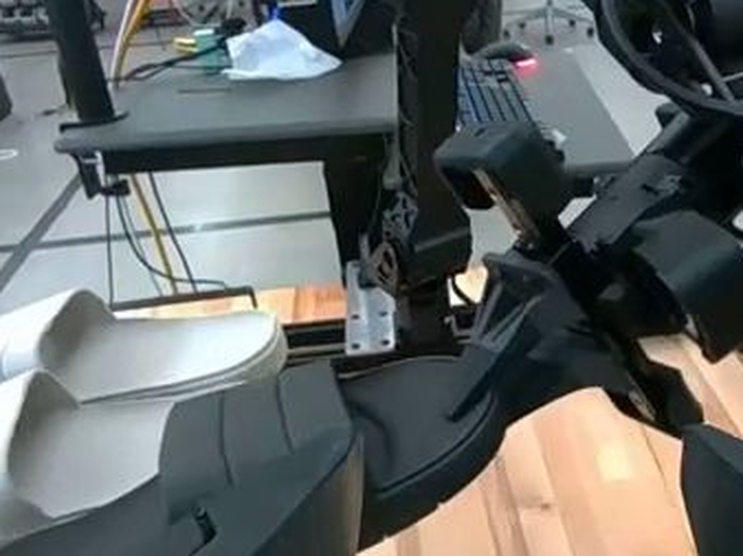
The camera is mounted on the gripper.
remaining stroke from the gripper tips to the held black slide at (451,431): 18 cm.
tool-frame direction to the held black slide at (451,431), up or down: Down.
